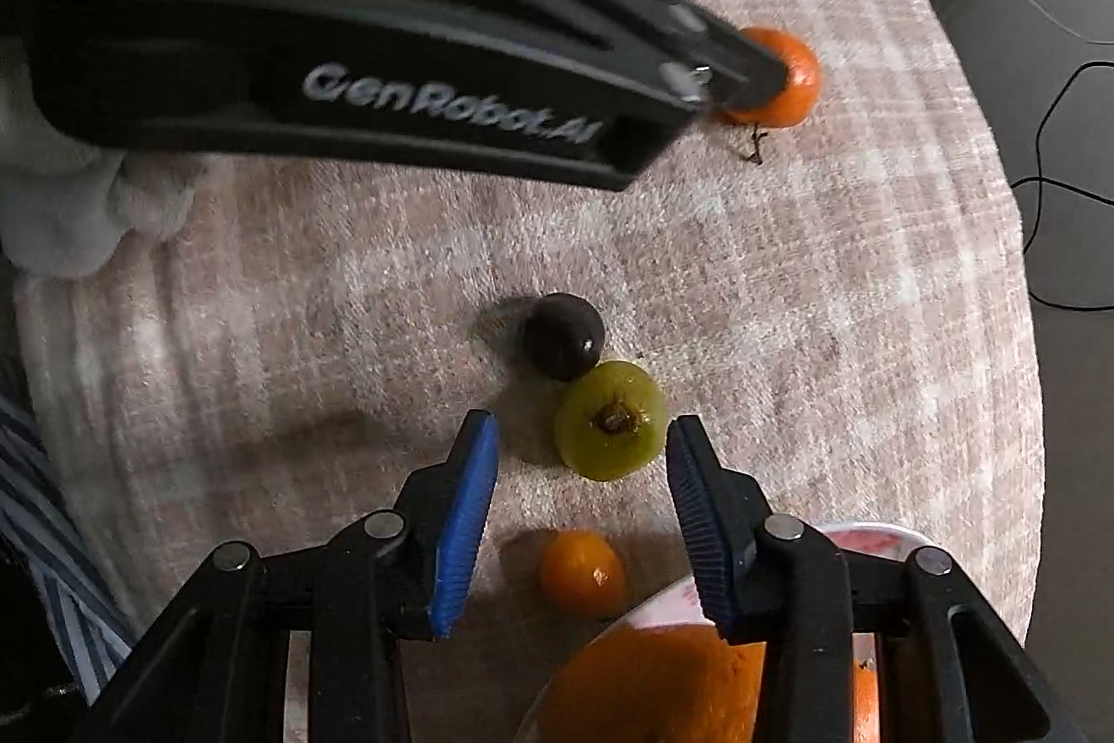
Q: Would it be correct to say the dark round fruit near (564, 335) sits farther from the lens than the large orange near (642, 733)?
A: Yes.
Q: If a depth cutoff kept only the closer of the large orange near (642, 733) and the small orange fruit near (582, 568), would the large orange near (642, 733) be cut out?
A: No.
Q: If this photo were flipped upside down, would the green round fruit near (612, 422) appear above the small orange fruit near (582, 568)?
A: No.
